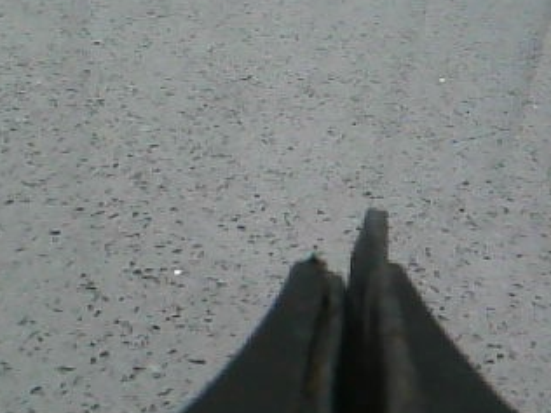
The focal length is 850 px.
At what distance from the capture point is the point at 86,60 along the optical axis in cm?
36.2

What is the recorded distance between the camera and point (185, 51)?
384 millimetres

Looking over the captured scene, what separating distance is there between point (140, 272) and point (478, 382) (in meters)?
0.168

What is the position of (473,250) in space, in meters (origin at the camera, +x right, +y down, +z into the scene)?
(0.063, 0.014, 0.272)

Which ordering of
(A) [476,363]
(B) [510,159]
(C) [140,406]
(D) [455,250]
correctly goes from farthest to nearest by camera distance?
(B) [510,159] > (D) [455,250] > (A) [476,363] > (C) [140,406]

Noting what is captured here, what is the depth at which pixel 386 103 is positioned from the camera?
0.360 meters

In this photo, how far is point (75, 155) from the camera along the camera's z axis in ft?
0.970

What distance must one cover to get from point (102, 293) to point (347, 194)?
0.094m

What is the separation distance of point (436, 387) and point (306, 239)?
0.182 metres

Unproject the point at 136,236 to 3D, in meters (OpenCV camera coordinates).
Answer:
(-0.041, 0.008, 0.260)

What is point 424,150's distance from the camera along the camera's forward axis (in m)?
0.327

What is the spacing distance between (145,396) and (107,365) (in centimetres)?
1.4

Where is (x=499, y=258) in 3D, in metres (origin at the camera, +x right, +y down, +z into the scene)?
(0.071, 0.017, 0.270)

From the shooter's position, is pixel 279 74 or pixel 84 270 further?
pixel 279 74

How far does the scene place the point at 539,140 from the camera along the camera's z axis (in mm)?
348

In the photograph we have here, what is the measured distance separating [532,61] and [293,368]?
0.373 metres

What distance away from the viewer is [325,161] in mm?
311

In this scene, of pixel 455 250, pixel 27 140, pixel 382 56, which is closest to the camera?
pixel 455 250

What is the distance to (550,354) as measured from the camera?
0.233 m

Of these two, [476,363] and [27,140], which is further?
[27,140]

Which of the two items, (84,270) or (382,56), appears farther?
(382,56)

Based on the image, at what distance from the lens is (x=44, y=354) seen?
0.215m

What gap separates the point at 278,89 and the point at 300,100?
12 millimetres
